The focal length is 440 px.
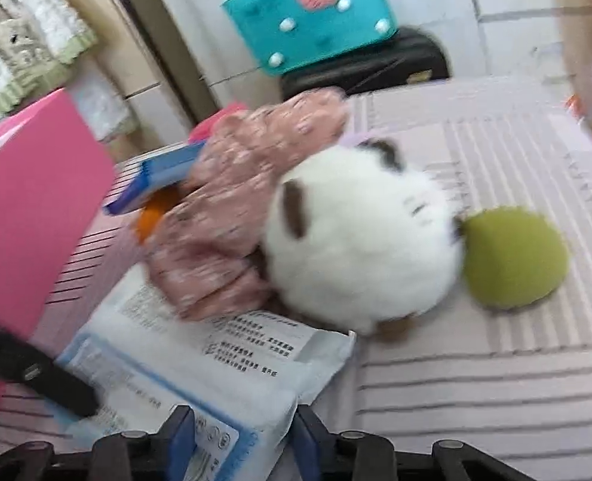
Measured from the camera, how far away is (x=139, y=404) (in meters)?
0.148

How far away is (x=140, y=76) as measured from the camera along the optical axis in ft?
3.941

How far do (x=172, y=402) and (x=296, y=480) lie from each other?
5.1 centimetres

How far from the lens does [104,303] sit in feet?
0.617

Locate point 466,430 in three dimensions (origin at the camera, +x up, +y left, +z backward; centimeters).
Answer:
(-6.2, -6.1, -13.5)

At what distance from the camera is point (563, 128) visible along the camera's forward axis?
253mm

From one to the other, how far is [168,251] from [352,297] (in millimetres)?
74

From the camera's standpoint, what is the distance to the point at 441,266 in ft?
0.493

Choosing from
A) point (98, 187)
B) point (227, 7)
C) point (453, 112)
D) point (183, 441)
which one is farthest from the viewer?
point (227, 7)

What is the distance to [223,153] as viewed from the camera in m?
0.178

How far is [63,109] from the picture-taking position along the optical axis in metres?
0.334

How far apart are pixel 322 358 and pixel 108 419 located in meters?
0.085

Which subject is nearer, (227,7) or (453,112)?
(453,112)

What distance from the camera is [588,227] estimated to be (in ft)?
0.607

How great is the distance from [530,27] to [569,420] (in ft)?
3.600

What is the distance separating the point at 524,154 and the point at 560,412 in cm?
16.5

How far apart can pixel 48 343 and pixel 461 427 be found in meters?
0.243

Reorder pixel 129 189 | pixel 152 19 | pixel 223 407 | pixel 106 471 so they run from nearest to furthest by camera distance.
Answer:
pixel 106 471 < pixel 223 407 < pixel 129 189 < pixel 152 19

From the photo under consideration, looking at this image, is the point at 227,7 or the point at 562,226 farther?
the point at 227,7

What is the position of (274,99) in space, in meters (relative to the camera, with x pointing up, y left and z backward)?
(0.366, 0.048, -1.114)

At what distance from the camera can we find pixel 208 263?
17.0 centimetres

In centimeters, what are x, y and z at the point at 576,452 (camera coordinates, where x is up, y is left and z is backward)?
(-6.4, -9.6, -11.4)

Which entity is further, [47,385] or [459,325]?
[459,325]
